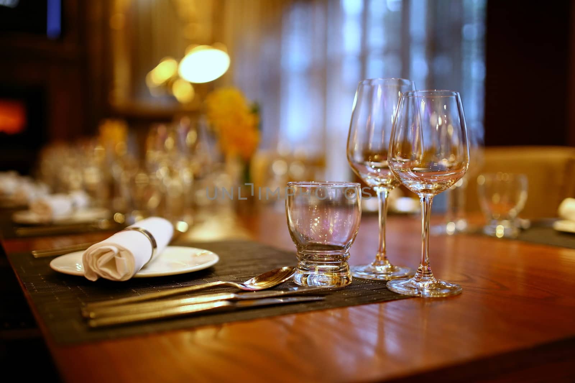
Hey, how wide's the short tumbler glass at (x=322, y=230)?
About 6.6 centimetres
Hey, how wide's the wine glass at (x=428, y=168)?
About 7.2 centimetres
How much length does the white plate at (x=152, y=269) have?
About 17.9 centimetres
